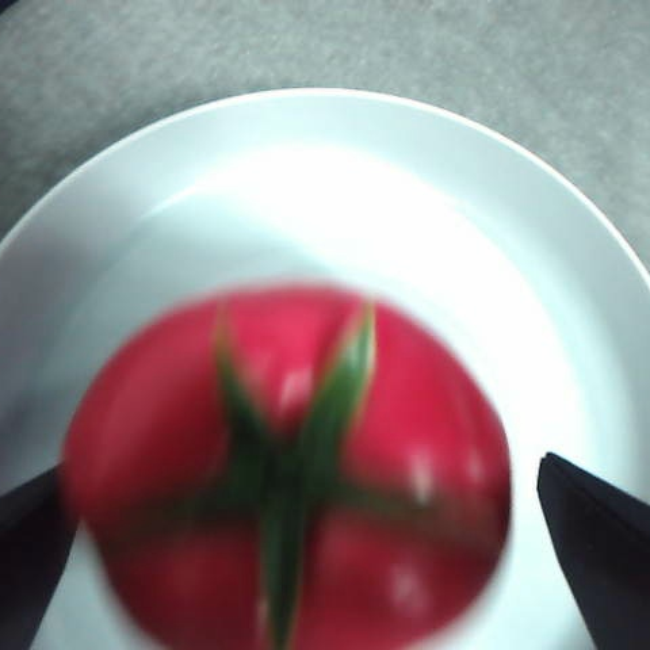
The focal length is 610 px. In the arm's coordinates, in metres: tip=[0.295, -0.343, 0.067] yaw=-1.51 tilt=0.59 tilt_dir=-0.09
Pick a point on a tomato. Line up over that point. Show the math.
Tomato: at (291, 475)
Spot straight below the gripper: (318, 473)
Error right in the image: about -0.007 m
Error up in the image: about -0.001 m
Image right, in the arm's axes = (cos(yaw), sin(yaw)) = (cos(-1.51), sin(-1.51)) = (0.061, -0.998)
Image up, in the arm's axes = (-sin(yaw), cos(yaw)) = (0.998, 0.061)
Move = error right * image right + error up * image up = -0.007 * (0.061, -0.998) + (-0.001) * (0.998, 0.061) = (-0.001, 0.007) m
Goal = tip + move = (0.295, -0.343) + (-0.001, 0.007) = (0.294, -0.336) m
Length of the move = sqrt((-0.001)^2 + 0.007^2) = 0.007 m
Lined up to begin with (within 0.02 m)? 0.007 < 0.02, so yes
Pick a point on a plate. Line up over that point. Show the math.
Plate: at (439, 176)
Spot straight below the gripper: (318, 473)
Error right in the image: about 0.037 m
Error up in the image: about 0.078 m
Image right, in the arm's axes = (cos(yaw), sin(yaw)) = (cos(-1.51), sin(-1.51)) = (0.061, -0.998)
Image up, in the arm's axes = (-sin(yaw), cos(yaw)) = (0.998, 0.061)
Move = error right * image right + error up * image up = 0.037 * (0.061, -0.998) + 0.078 * (0.998, 0.061) = (0.080, -0.032) m
Goal = tip + move = (0.295, -0.343) + (0.080, -0.032) = (0.375, -0.375) m
Length of the move = sqrt(0.080^2 + (-0.032)^2) = 0.086 m
Lined up to begin with (within 0.02 m)? 0.086 >= 0.02, so no
